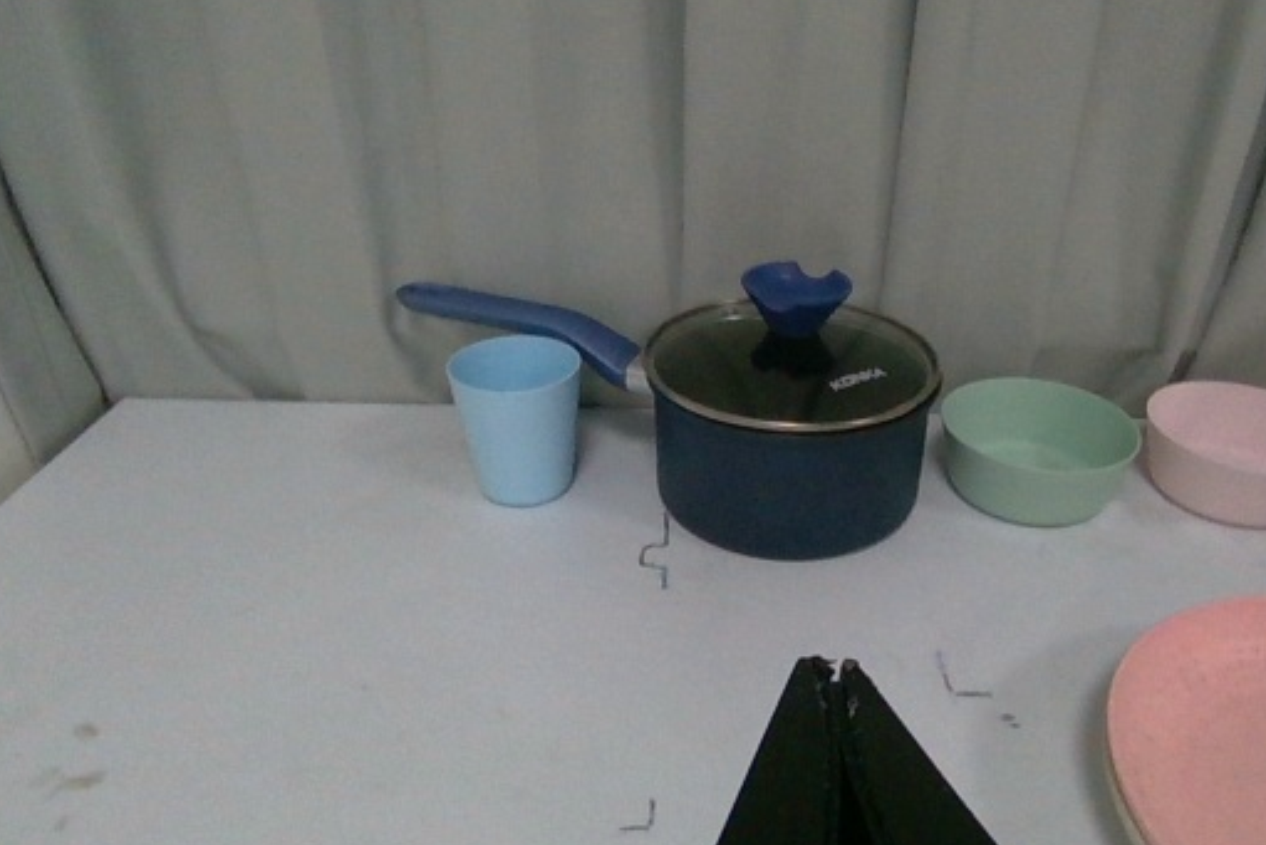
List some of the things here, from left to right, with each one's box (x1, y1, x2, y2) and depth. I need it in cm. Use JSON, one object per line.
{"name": "dark blue saucepan", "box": [396, 263, 941, 560], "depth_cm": 54.6}
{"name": "light blue cup", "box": [446, 335, 580, 506], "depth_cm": 54.4}
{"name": "green bowl", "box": [941, 377, 1142, 525], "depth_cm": 65.2}

